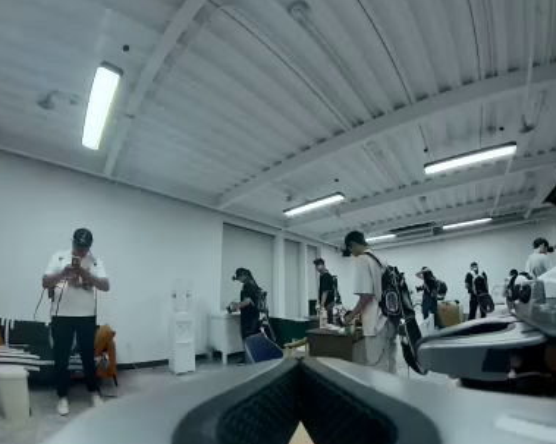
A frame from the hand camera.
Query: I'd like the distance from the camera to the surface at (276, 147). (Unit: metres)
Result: Around 2.79 metres.
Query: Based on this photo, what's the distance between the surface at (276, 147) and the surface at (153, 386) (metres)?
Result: Around 3.29 metres.
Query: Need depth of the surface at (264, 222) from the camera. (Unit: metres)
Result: Around 4.88 metres.
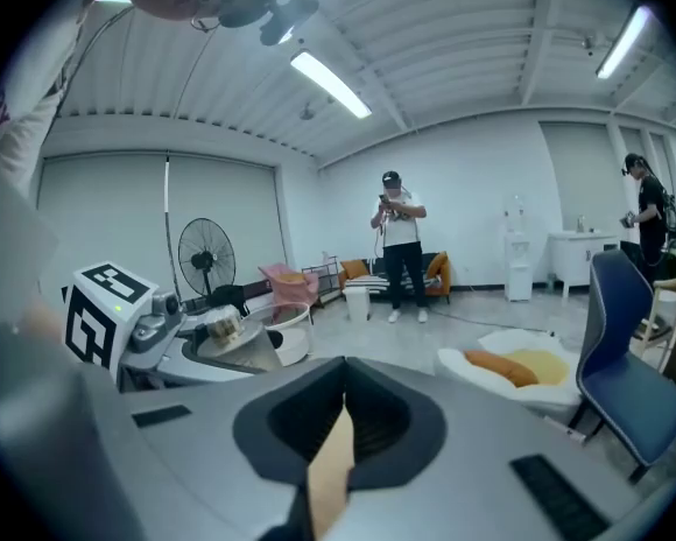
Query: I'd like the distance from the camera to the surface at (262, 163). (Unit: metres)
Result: Around 2.63 metres.
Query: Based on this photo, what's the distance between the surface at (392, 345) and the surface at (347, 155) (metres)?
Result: Around 3.19 metres.
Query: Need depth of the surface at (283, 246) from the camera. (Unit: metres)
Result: Around 3.06 metres.
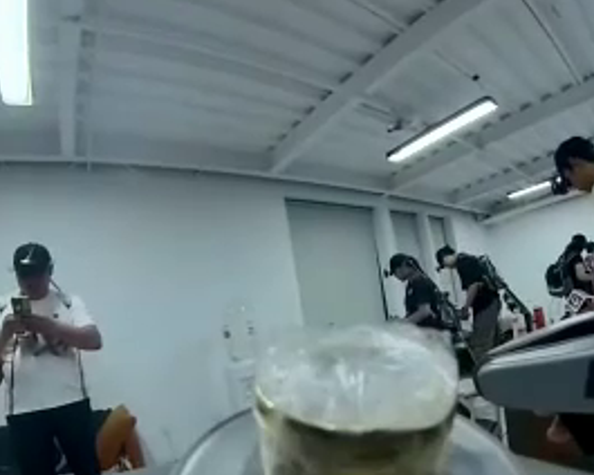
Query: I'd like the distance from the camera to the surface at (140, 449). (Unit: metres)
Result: Around 1.91 metres.
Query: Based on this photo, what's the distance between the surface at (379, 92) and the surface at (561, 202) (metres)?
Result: Around 3.87 metres.
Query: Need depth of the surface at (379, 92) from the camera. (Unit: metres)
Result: Around 2.84 metres.
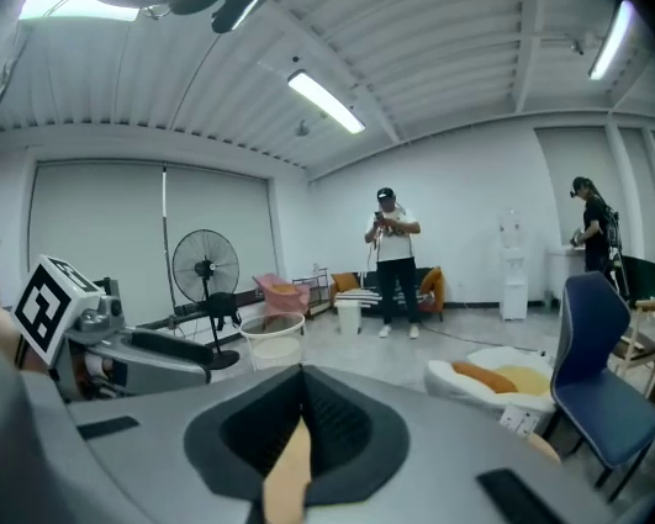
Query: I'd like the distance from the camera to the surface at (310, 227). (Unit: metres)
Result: Around 3.71 metres.
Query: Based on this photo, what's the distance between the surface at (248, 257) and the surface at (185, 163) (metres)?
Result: Around 1.70 metres.
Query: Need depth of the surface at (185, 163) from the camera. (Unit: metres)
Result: Around 2.00 metres.
